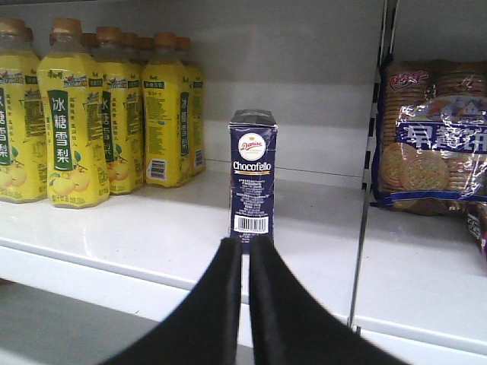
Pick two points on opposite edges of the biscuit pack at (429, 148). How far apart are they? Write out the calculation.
Actual size ≈ 18.6 cm
Edge pixels: (429, 61), (429, 214)
Size in the image = 214 − 61 = 153 px
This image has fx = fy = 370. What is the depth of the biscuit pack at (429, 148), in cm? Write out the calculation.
Depth = focal length × actual size ÷ size in the image = 370 × 18.6 ÷ 153 = 45.0 cm
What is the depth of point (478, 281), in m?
0.303
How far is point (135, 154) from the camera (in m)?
0.519
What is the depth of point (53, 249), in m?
0.348
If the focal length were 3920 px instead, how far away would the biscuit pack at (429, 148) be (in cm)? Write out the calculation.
Depth = focal length × actual size ÷ size in the image = 3920 × 18.6 ÷ 153 = 476.5 cm
